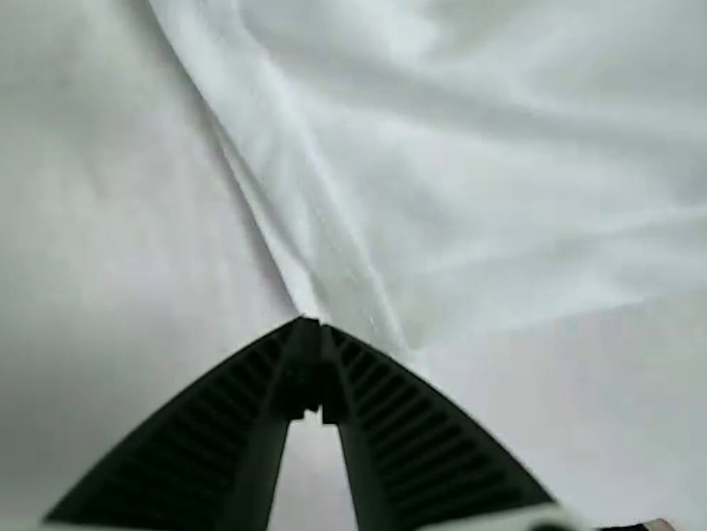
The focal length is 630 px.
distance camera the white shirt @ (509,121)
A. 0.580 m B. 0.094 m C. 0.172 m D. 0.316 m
C
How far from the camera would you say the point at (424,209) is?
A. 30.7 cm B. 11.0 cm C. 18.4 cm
C
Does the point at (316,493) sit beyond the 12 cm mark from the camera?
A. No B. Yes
B
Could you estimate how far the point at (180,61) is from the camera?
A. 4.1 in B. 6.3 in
B
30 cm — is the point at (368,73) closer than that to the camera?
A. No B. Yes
B
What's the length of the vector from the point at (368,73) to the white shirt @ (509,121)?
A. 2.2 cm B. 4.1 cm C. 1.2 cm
B
